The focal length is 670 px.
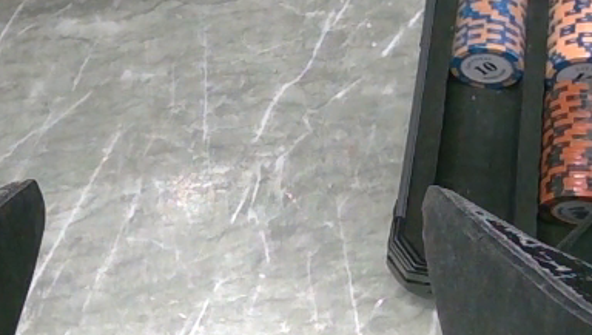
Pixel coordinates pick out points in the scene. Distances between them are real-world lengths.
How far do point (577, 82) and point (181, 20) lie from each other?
26.8cm

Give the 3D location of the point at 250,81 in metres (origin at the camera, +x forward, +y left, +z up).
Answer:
(0.452, 0.032, 0.059)

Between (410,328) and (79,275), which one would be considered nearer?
(410,328)

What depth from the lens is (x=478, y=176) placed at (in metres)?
0.372

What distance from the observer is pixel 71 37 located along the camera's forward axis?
0.478 m

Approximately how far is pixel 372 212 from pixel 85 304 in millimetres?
184

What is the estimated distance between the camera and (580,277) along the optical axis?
9.7 centimetres

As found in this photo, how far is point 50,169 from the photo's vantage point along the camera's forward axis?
1.447 feet

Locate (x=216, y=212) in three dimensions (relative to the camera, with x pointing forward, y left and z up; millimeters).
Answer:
(420, 51, -28)

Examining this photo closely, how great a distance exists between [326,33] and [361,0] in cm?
3.6

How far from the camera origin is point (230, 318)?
396mm

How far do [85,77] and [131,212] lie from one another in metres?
0.110

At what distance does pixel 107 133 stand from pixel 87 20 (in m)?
0.097

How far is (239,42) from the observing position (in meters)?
0.464

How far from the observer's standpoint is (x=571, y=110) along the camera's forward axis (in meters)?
0.344

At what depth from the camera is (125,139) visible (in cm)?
44.4

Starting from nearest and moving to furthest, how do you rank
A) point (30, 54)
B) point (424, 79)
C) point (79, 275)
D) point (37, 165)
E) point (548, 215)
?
1. point (548, 215)
2. point (424, 79)
3. point (79, 275)
4. point (37, 165)
5. point (30, 54)

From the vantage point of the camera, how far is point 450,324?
0.132 m

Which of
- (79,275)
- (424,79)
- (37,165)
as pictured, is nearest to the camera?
(424,79)

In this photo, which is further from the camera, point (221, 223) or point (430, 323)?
point (221, 223)

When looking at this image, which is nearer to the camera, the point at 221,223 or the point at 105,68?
the point at 221,223

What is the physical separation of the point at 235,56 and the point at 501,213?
0.208 m

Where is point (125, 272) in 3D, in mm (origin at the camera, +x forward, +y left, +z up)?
(412, 106, -64)
